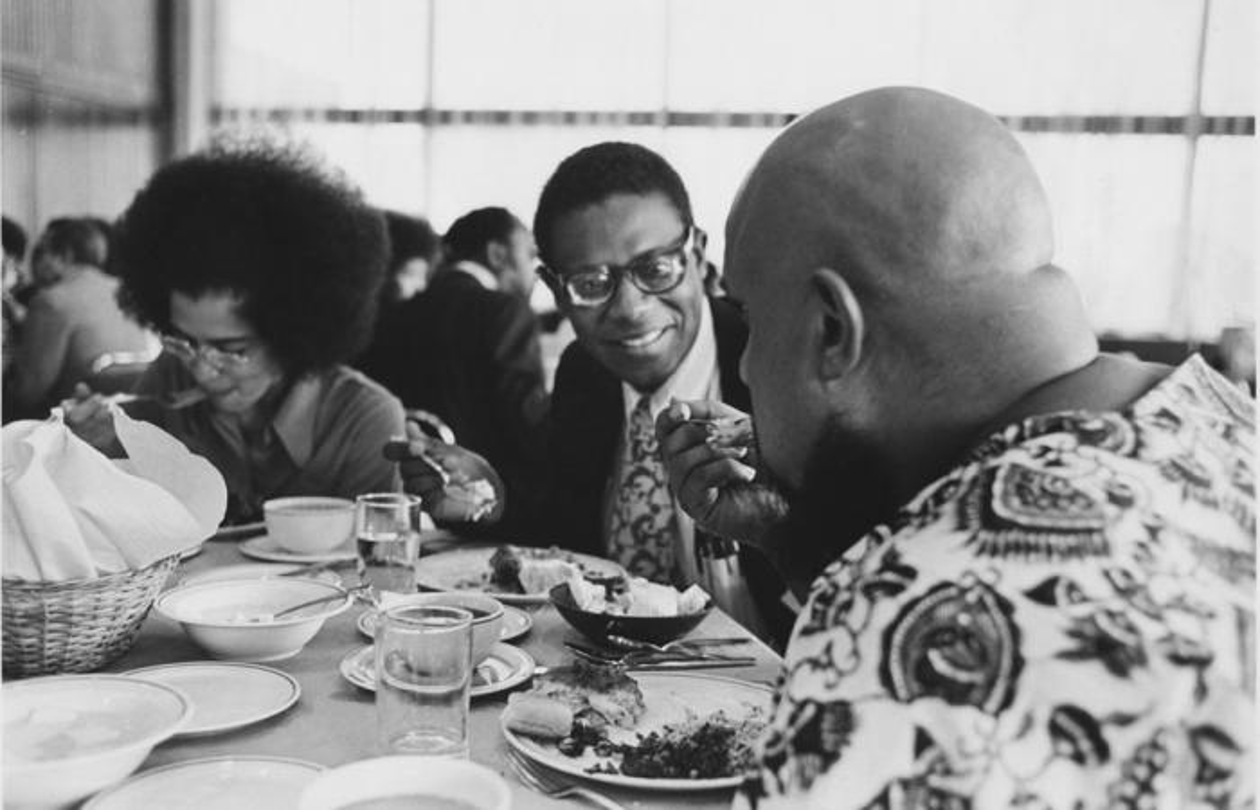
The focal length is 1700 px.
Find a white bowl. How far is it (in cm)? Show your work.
Position in the image: (242, 612)
Opposite edges: (162, 614), (350, 603)
Size in the image = √((350 − 162)² + (614 − 603)²) = 188 px
Actual size ≈ 17.5 cm
Depth = focal length × actual size / size in the image = 1700 × 17.5 / 188 = 158.2 cm
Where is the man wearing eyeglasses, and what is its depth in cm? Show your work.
Position in the image: (634, 377)
Opposite edges: (605, 143), (656, 578)
Size in the image = √((656 − 605)² + (578 − 143)²) = 438 px
Actual size ≈ 55.8 cm
Depth = focal length × actual size / size in the image = 1700 × 55.8 / 438 = 216.6 cm
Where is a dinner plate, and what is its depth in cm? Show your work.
Position in the image: (659, 713)
Opposite edges: (533, 760), (767, 692)
Size in the image = √((767 − 533)² + (760 − 692)²) = 244 px
Actual size ≈ 21.3 cm
Depth = focal length × actual size / size in the image = 1700 × 21.3 / 244 = 148.4 cm
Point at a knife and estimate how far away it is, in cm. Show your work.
Position in the image: (663, 665)
Opposite edges: (533, 672), (755, 661)
Size in the image = √((755 − 533)² + (672 − 661)²) = 222 px
Actual size ≈ 20.6 cm
Depth = focal length × actual size / size in the image = 1700 × 20.6 / 222 = 157.7 cm
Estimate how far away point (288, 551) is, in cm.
194.5
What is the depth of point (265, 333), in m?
2.292
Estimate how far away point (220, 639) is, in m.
1.534
